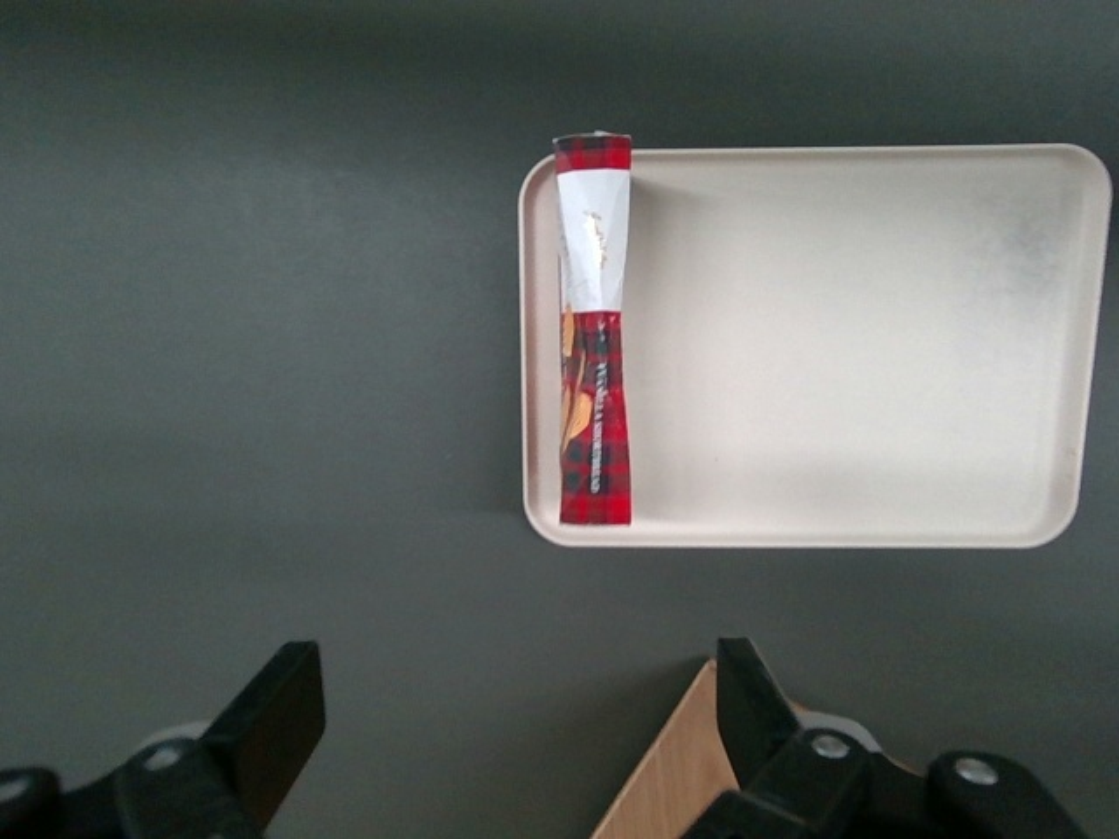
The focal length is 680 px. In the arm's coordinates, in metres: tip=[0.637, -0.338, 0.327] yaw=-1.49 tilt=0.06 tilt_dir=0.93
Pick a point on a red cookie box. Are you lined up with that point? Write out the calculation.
Red cookie box: at (593, 350)
Going straight down, the gripper lands at: (558, 473)
Error right in the picture ≈ 0.020 m
Error up in the picture ≈ 0.068 m
Picture right, in the arm's axes = (cos(yaw), sin(yaw)) = (cos(-1.49), sin(-1.49)) = (0.081, -0.997)
Picture up, in the arm's axes = (-sin(yaw), cos(yaw)) = (0.997, 0.081)
Move = error right * picture right + error up * picture up = 0.020 * (0.081, -0.997) + 0.068 * (0.997, 0.081) = (0.069, -0.014) m
Goal = tip + move = (0.637, -0.338) + (0.069, -0.014) = (0.706, -0.352) m
Distance to move = sqrt(0.069^2 + (-0.014)^2) = 0.070 m
Lined up (within 0.02 m)? 0.070 >= 0.02, so no
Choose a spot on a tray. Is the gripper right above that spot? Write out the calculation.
Tray: at (840, 334)
Going straight down, the gripper lands at: (558, 473)
Error right in the picture ≈ 0.185 m
Error up in the picture ≈ 0.076 m
Picture right, in the arm's axes = (cos(yaw), sin(yaw)) = (cos(-1.49), sin(-1.49)) = (0.081, -0.997)
Picture up, in the arm's axes = (-sin(yaw), cos(yaw)) = (0.997, 0.081)
Move = error right * picture right + error up * picture up = 0.185 * (0.081, -0.997) + 0.076 * (0.997, 0.081) = (0.091, -0.178) m
Goal = tip + move = (0.637, -0.338) + (0.091, -0.178) = (0.728, -0.516) m
Distance to move = sqrt(0.091^2 + (-0.178)^2) = 0.200 m
Lined up (within 0.02 m)? 0.200 >= 0.02, so no
